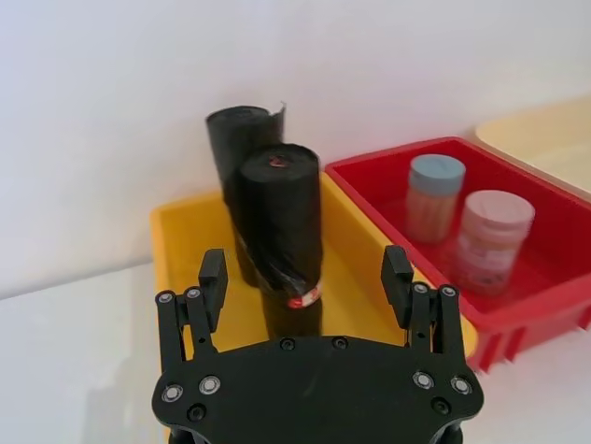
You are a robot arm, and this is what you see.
estimated depth of the garbage bag at (282, 222) (centimetres)	20.3
nearest to cam (point (373, 107)|point (469, 346))	point (469, 346)
lens-to-point (401, 401) distance (centimetres)	9.3
